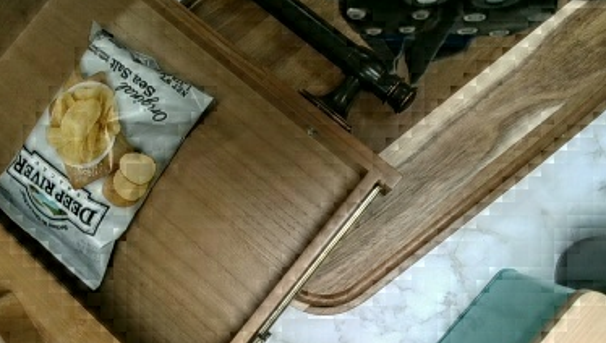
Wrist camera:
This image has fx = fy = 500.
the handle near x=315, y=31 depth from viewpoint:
37.6 cm
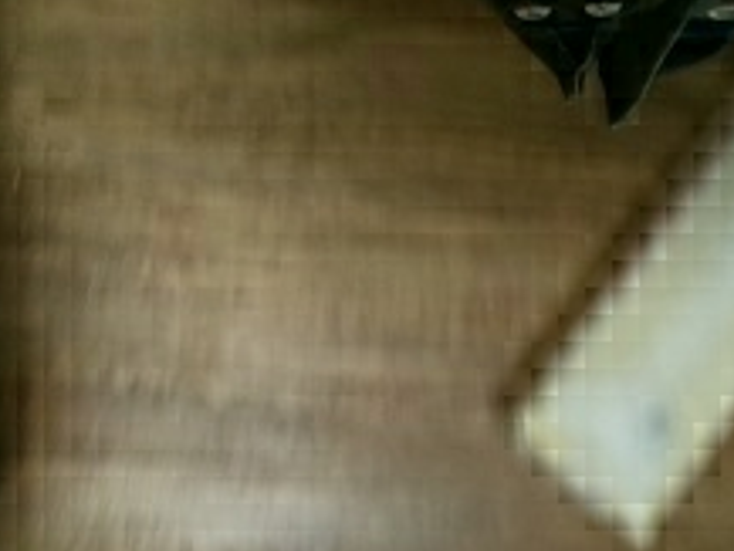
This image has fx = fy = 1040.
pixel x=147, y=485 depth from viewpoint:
22.7 cm
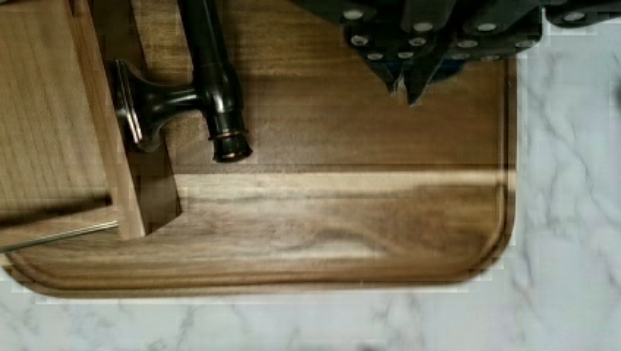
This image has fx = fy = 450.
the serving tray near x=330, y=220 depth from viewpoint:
34.7 cm
